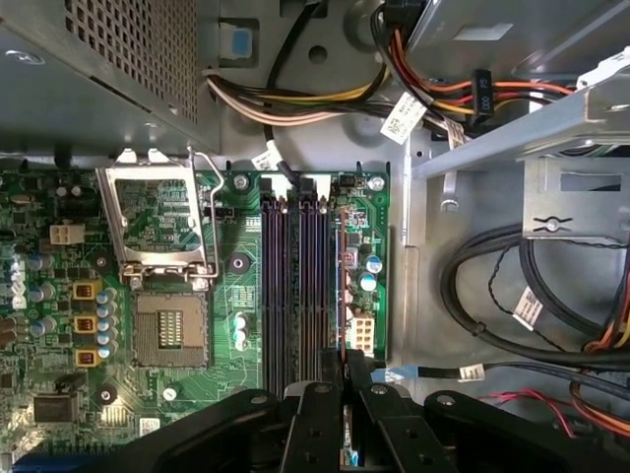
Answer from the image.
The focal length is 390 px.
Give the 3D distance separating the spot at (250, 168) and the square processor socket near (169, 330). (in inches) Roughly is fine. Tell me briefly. Just about 4 inches.
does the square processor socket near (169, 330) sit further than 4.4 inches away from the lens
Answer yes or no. Yes
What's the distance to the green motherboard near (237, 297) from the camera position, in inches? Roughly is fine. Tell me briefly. Estimated at 8 inches.
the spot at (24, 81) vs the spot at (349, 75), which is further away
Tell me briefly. The spot at (349, 75) lies farther out.
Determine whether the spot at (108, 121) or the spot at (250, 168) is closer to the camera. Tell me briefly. It's the spot at (108, 121).
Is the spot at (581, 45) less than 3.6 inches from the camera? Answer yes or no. No
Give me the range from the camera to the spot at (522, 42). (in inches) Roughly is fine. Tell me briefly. It's roughly 6 inches from the lens.
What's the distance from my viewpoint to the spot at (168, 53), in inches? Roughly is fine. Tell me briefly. 6 inches from the camera.
